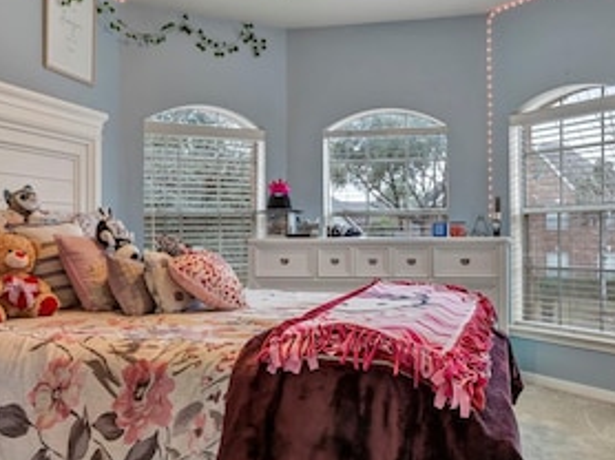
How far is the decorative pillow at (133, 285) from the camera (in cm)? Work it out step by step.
Edges: (120, 256), (136, 316)
True span ≈ 25.2 cm
Span in the image = √((136 − 120)² + (316 − 256)²) = 62 px
Focal length ≈ 610 px
Depth = focal length × true span / span in the image = 610 × 25.2 / 62 = 247.9 cm
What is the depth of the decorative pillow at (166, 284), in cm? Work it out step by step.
Edges: (145, 252), (180, 312)
True span ≈ 28.0 cm
Span in the image = √((180 − 145)² + (312 − 252)²) = 69 px
Depth = focal length × true span / span in the image = 610 × 28.0 / 69 = 247.5 cm
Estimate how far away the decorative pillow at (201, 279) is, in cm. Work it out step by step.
Edges: (176, 254), (242, 307)
True span ≈ 33.9 cm
Span in the image = √((242 − 176)² + (307 − 254)²) = 85 px
Depth = focal length × true span / span in the image = 610 × 33.9 / 85 = 243.3 cm
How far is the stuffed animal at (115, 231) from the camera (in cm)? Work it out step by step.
Edges: (97, 211), (141, 260)
True span ≈ 29.5 cm
Span in the image = √((141 − 97)² + (260 − 211)²) = 66 px
Depth = focal length × true span / span in the image = 610 × 29.5 / 66 = 272.7 cm
